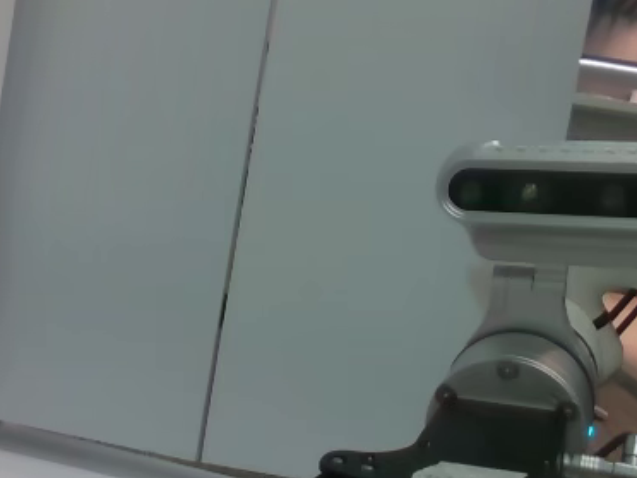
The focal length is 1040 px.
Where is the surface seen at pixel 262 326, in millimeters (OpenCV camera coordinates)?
(-69, 110, 1306)

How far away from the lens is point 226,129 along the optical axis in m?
1.293

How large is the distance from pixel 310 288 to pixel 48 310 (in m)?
0.351

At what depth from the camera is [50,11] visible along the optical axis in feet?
4.290

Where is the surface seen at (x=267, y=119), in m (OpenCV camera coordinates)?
(-0.062, -0.147, 1.286)

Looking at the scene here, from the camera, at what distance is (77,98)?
4.313 feet

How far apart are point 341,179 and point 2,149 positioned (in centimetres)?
44.1

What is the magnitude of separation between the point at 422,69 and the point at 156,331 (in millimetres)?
463

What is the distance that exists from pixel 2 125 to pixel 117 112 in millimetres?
155

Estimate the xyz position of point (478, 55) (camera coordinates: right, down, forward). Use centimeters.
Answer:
(18.4, -21.2, 124.7)

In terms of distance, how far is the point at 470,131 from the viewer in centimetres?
125.6

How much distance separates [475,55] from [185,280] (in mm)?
442

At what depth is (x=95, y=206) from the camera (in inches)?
52.14

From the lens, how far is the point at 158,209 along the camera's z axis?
1313 millimetres

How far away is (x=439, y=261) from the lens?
1272 mm

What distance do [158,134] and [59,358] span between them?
12.86 inches

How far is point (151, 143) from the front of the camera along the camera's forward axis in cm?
130.8

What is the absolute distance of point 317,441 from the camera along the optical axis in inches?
51.39
